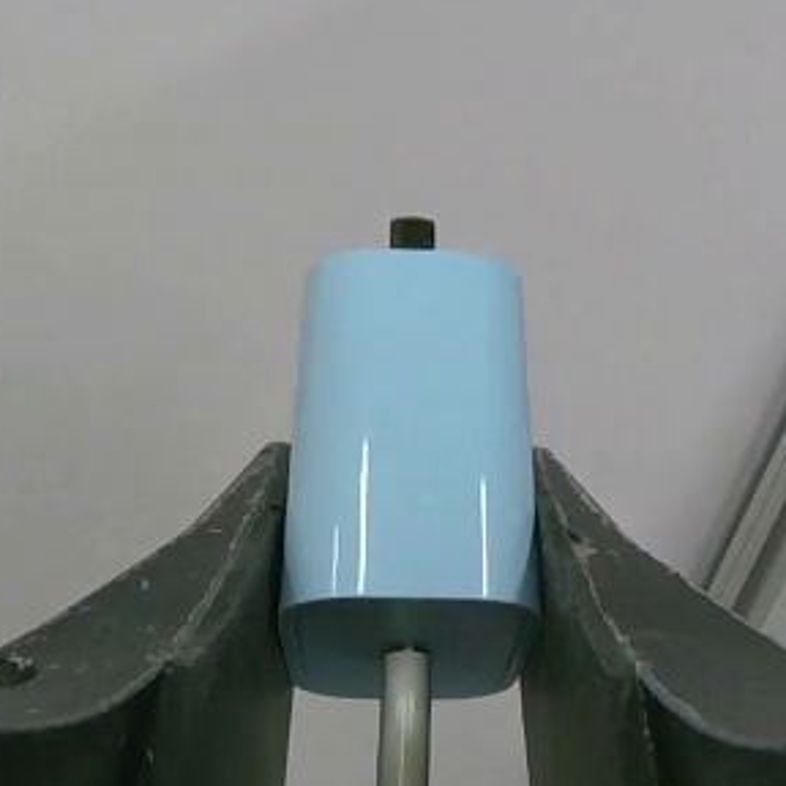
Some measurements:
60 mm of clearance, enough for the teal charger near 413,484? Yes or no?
yes
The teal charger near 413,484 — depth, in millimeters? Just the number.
115
